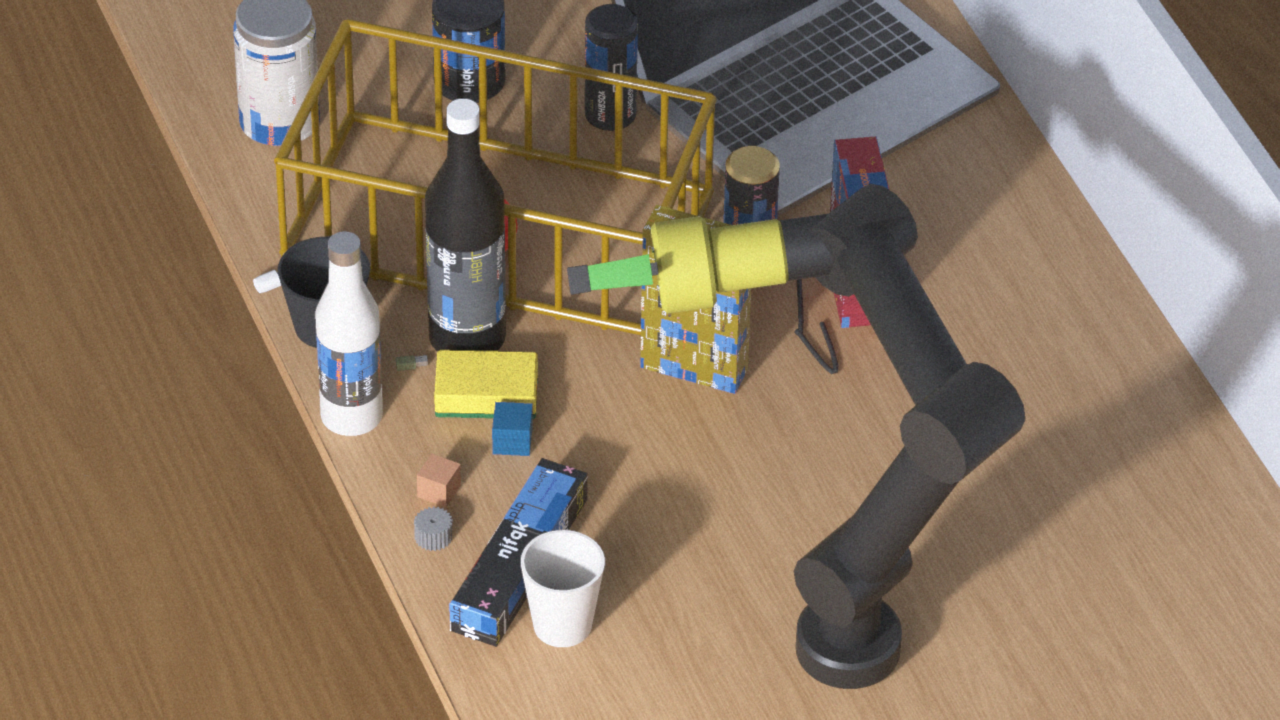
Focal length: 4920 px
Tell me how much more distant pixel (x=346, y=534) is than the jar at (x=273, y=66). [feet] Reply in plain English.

Roughly 2.8 feet.

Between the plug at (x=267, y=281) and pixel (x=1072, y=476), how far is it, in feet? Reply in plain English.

That's roughly 2.7 feet.

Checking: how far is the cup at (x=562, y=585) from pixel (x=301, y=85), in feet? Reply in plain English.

Looks like 2.2 feet.

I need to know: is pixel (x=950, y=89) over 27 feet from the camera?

No.

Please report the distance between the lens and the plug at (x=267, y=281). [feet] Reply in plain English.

It's roughly 15.9 feet from the lens.

